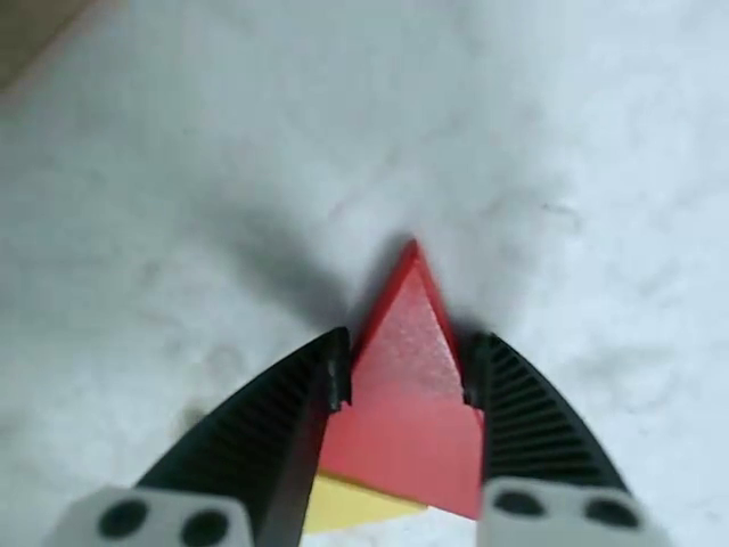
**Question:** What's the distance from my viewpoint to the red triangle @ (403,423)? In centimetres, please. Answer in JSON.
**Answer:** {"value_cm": 12.1}

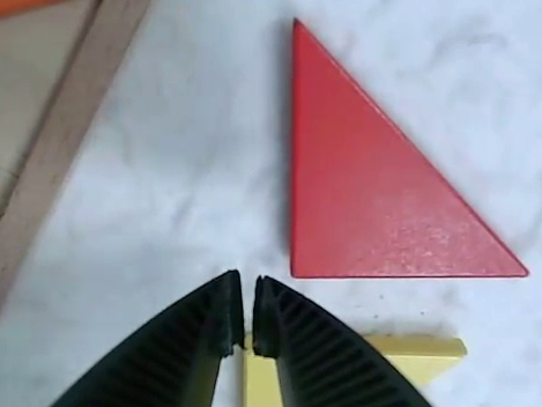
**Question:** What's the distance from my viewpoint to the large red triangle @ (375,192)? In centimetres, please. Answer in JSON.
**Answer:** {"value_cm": 13.5}

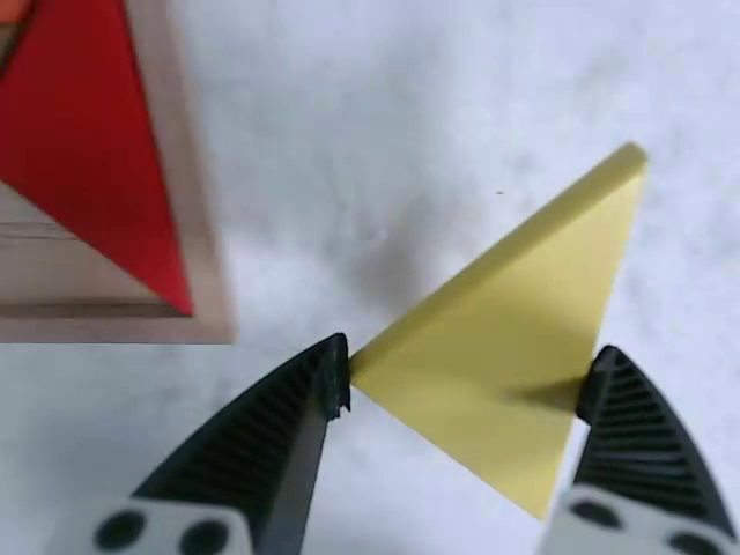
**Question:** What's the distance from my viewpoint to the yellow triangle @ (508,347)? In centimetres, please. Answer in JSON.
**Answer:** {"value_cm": 11.8}

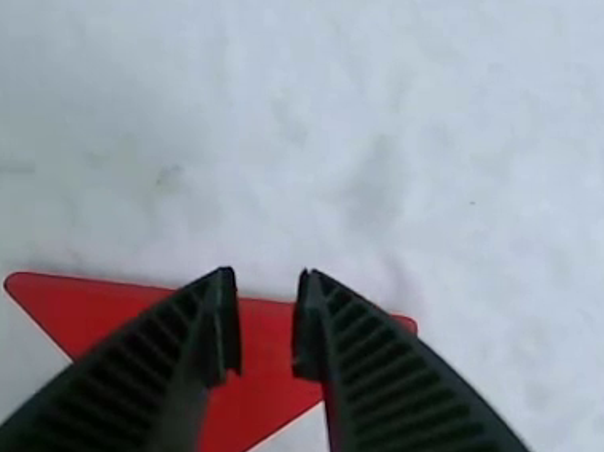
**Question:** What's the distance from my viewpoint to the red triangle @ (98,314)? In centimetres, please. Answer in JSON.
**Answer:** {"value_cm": 16.6}

